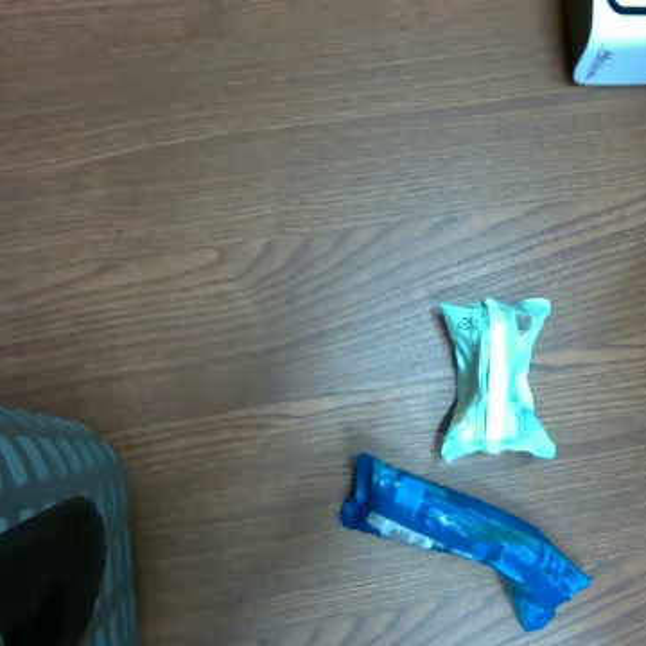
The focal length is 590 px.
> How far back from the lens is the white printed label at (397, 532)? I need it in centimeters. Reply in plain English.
In camera coordinates, the white printed label at (397, 532) has a depth of 40.0 centimeters.
